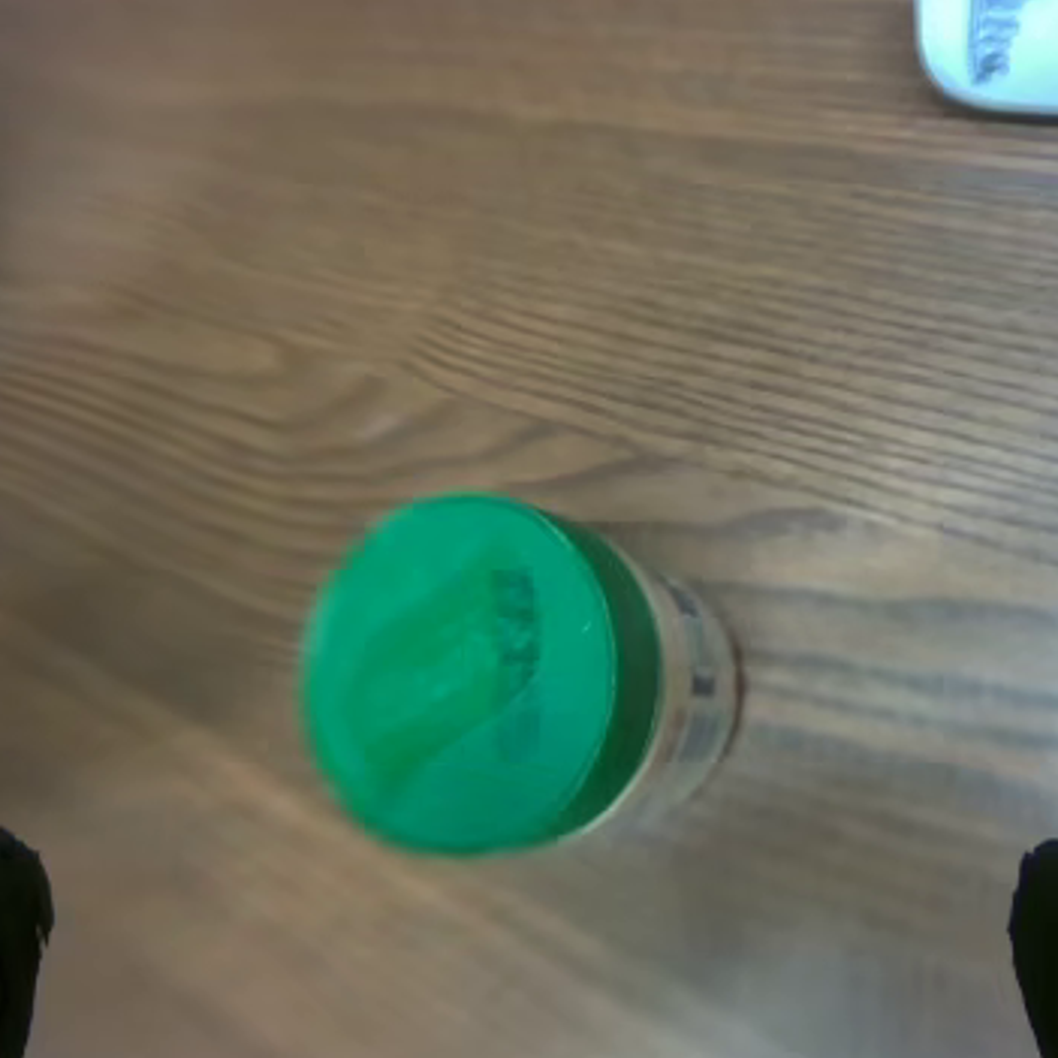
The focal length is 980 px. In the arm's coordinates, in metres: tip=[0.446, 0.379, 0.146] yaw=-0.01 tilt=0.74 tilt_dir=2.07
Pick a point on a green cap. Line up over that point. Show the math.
Green cap: at (480, 640)
Going straight down, the gripper lands at: (809, 798)
Gap right in the picture: about -0.041 m
Gap up in the picture: about 0.031 m
Picture right, in the arm's axes = (cos(yaw), sin(yaw)) = (cos(-0.01), sin(-0.01)) = (1.000, -0.010)
Picture up, in the arm's axes = (-sin(yaw), cos(yaw)) = (0.010, 1.000)
Move = gap right * picture right + gap up * picture up = -0.041 * (1.000, -0.010) + 0.031 * (0.010, 1.000) = (-0.041, 0.031) m
Goal = tip + move = (0.446, 0.379) + (-0.041, 0.031) = (0.405, 0.410) m
Length of the move = sqrt((-0.041)^2 + 0.031^2) = 0.051 m
Lined up before the move (within 0.02 m)? 0.051 >= 0.02, so no
